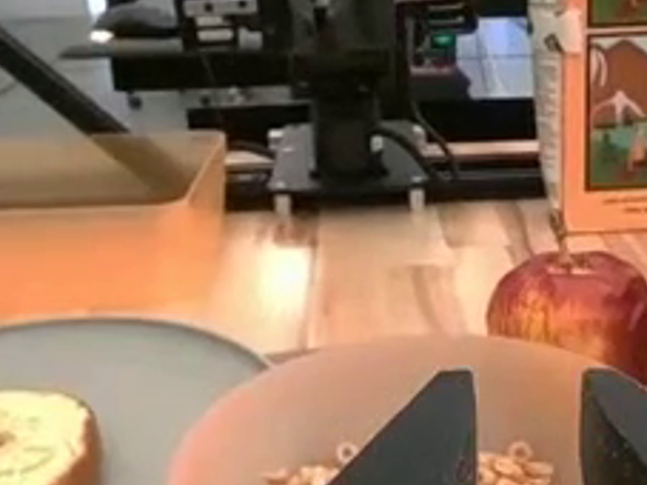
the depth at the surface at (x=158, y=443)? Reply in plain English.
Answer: The depth at the surface at (x=158, y=443) is 43.9 cm.
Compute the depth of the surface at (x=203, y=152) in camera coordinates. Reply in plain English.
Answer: The surface at (x=203, y=152) is at a depth of 74.3 cm.
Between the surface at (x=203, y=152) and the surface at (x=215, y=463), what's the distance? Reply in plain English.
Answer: The estimated distance from the surface at (x=215, y=463) to the surface at (x=203, y=152) is 44.1 cm.
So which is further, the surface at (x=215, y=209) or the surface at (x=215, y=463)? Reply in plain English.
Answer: Of the surface at (x=215, y=209) and the surface at (x=215, y=463), the one sitting further away is the surface at (x=215, y=209).
